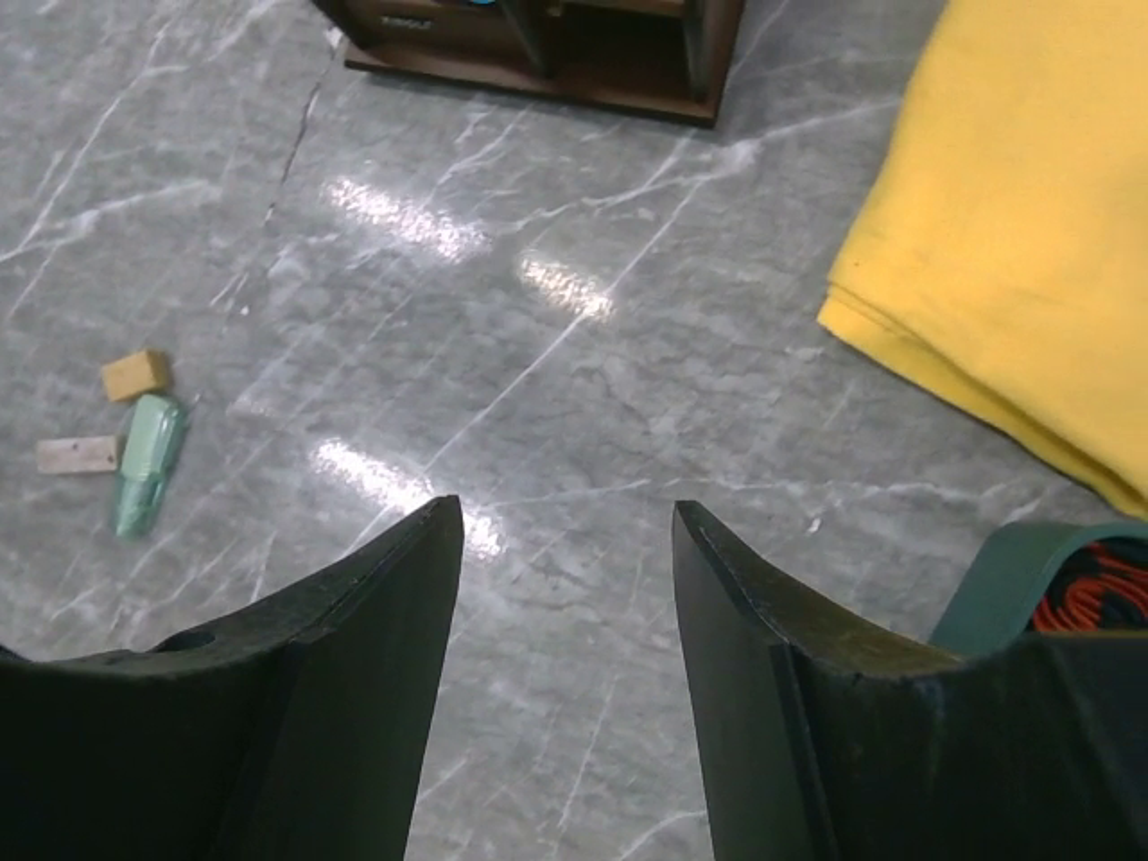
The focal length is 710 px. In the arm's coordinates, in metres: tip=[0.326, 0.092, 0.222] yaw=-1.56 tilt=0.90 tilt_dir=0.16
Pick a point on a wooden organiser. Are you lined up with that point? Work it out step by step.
Wooden organiser: pixel (623, 54)
Where the gripper would land if it went straight down: (661, 469)
Offset right in the image ≈ -0.015 m
Offset up in the image ≈ 0.201 m
Image right, in the arm's axes = (cos(yaw), sin(yaw)) = (cos(-1.56), sin(-1.56)) = (0.011, -1.000)
Image up, in the arm's axes = (-sin(yaw), cos(yaw)) = (1.000, 0.011)
Move = offset right * image right + offset up * image up = -0.015 * (0.011, -1.000) + 0.201 * (1.000, 0.011) = (0.201, 0.017) m
Target = tip + move = (0.326, 0.092) + (0.201, 0.017) = (0.527, 0.109) m
Length of the move = sqrt(0.201^2 + 0.017^2) = 0.202 m
Lined up (within 0.02 m)? 0.202 >= 0.02, so no
